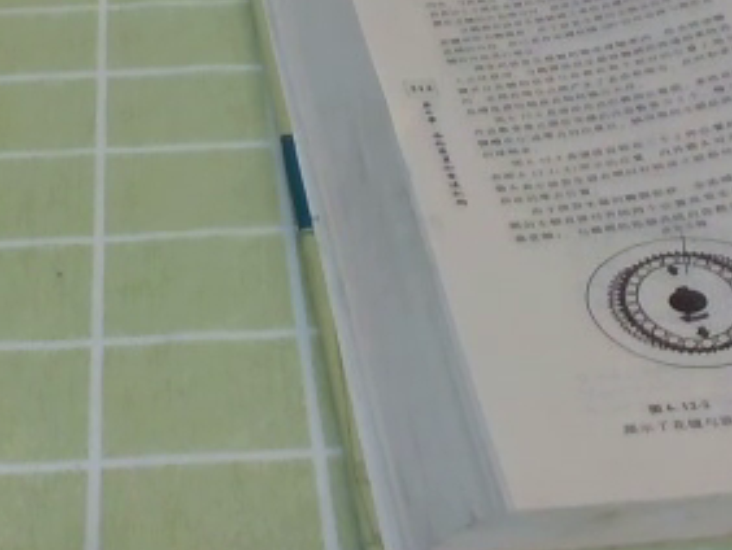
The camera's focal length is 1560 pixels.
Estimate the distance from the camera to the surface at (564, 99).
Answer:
about 43 cm
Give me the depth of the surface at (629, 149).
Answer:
about 41 cm
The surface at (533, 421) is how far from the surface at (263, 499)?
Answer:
about 6 cm
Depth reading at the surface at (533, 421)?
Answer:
about 33 cm
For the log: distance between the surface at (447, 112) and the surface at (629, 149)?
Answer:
about 5 cm
